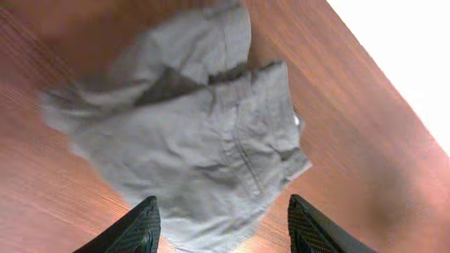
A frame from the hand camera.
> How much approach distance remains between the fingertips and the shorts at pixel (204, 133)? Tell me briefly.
Looks like 16.5 centimetres.
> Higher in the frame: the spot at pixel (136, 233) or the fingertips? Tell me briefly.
In the frame, the fingertips appear higher than the spot at pixel (136, 233).
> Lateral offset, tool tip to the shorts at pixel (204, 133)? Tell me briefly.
Something like 2.5 centimetres left.
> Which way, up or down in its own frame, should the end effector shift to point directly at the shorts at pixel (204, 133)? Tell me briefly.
Go down.
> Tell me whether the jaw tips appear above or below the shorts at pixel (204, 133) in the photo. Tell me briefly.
The jaw tips appear below the shorts at pixel (204, 133) in the photo.
